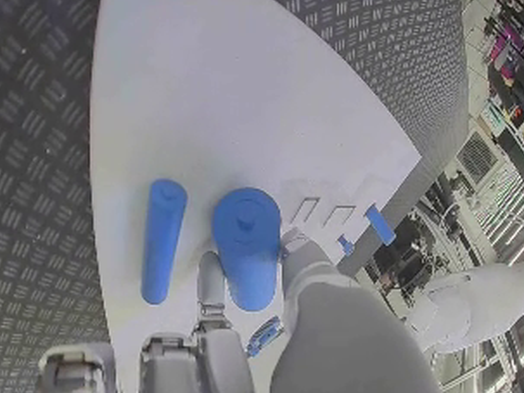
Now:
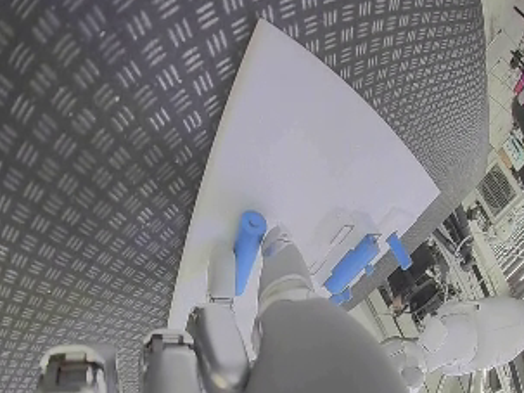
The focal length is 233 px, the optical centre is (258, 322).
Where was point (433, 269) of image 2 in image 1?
[418, 242]
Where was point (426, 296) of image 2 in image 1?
[413, 270]
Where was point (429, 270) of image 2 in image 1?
[415, 244]
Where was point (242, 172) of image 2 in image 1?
[144, 145]
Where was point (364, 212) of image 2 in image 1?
[332, 181]
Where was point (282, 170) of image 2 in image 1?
[203, 134]
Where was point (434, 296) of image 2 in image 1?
[422, 270]
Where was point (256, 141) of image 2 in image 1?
[152, 99]
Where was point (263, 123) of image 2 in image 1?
[156, 74]
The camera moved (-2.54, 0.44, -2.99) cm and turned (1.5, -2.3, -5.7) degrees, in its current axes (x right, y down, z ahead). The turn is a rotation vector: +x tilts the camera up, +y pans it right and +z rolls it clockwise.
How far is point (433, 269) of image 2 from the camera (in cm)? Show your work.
Same point in image 1: (418, 242)
Lens distortion: too large to triangulate
Estimated depth ≈ 150.0 cm
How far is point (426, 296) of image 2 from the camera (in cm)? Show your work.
Same point in image 1: (413, 270)
Lens distortion: too large to triangulate
Estimated depth ≈ 164.1 cm
